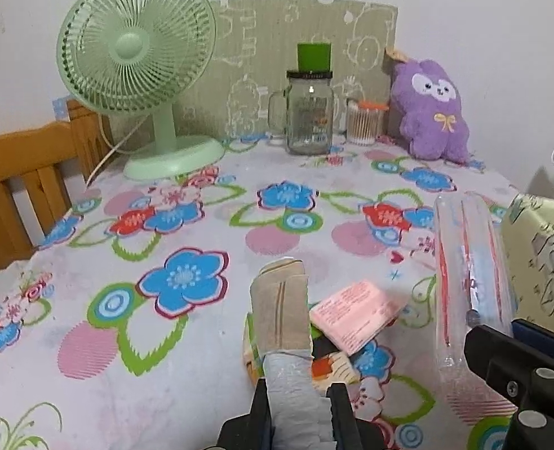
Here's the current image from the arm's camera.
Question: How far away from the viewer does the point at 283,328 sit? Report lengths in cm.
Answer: I'd say 11.2 cm.

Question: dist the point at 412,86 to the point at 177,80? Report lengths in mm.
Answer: Approximately 394 mm.

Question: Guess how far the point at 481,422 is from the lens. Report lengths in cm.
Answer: I'd say 16.1 cm.

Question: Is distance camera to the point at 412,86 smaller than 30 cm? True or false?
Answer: false

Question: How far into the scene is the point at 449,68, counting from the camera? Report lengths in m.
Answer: Roughly 0.615 m.

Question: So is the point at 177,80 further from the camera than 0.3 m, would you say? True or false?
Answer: true

